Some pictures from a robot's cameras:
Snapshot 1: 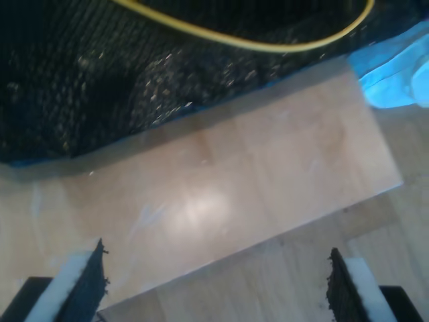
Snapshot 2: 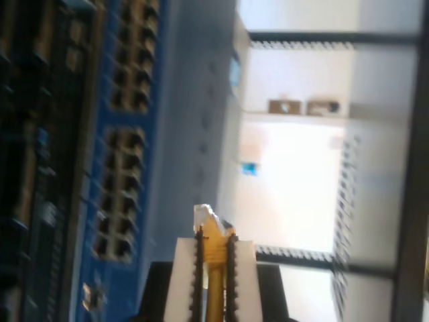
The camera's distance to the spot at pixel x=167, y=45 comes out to 25.9 centimetres.
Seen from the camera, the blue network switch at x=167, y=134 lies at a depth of 27.3 centimetres.
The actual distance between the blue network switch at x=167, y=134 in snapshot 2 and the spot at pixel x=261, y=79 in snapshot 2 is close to 281.5 centimetres.
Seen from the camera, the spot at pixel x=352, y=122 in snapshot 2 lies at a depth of 54.0 centimetres.
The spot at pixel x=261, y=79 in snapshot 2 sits 300.7 centimetres from the camera.
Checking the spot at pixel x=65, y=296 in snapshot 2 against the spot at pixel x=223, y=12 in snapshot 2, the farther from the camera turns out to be the spot at pixel x=223, y=12 in snapshot 2.
